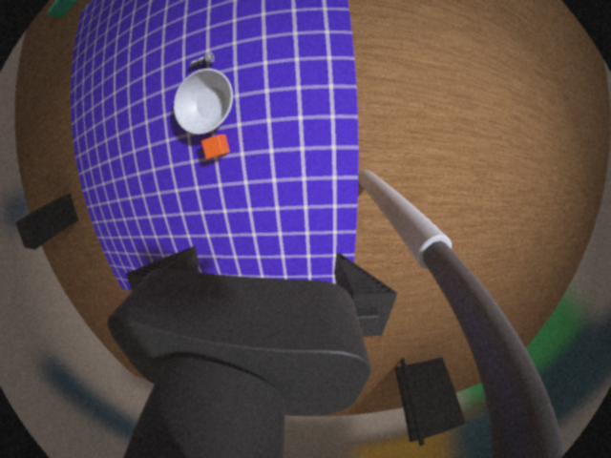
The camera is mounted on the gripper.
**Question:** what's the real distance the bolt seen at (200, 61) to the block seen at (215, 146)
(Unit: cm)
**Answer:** 17.0

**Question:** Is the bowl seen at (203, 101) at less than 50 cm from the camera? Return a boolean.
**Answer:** True

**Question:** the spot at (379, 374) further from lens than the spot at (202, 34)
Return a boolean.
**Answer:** True

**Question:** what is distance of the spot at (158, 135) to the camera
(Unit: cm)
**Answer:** 33.7

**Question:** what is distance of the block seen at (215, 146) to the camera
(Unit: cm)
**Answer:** 31.7

